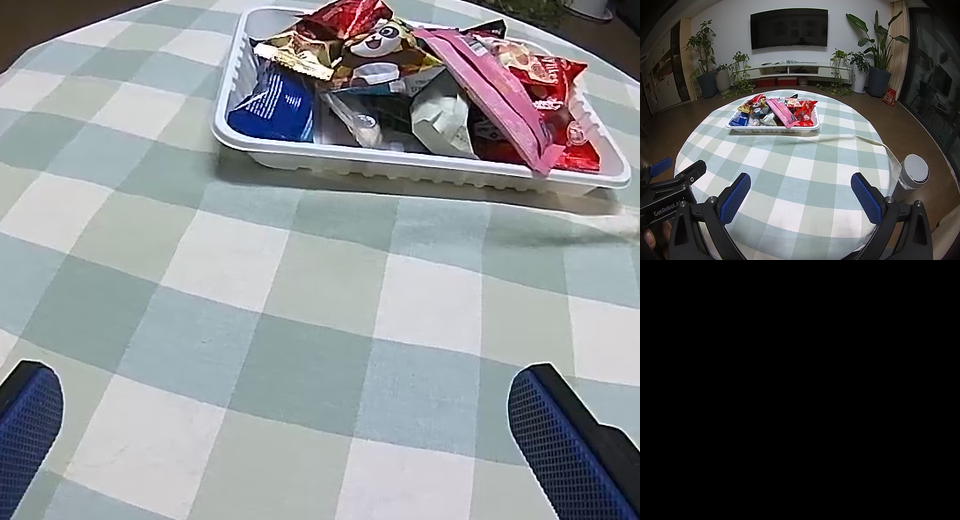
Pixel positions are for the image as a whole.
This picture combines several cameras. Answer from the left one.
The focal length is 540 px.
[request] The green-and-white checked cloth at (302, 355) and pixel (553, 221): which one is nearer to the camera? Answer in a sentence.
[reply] In this photo, of the green-and-white checked cloth at (302, 355) and pixel (553, 221), the one closer to the camera is the green-and-white checked cloth at (302, 355).
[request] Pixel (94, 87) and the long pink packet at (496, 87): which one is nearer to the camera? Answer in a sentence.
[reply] In this photo, of pixel (94, 87) and the long pink packet at (496, 87), the one closer to the camera is the long pink packet at (496, 87).
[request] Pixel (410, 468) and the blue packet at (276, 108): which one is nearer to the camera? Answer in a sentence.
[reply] In this photo, of pixel (410, 468) and the blue packet at (276, 108), the one closer to the camera is pixel (410, 468).
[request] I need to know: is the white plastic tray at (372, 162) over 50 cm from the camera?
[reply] No.
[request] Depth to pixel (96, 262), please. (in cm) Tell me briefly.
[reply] From the lens, pixel (96, 262) is about 26.1 cm away.
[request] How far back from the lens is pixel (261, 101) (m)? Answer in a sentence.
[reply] The estimated depth of pixel (261, 101) from the camera is 0.315 m.
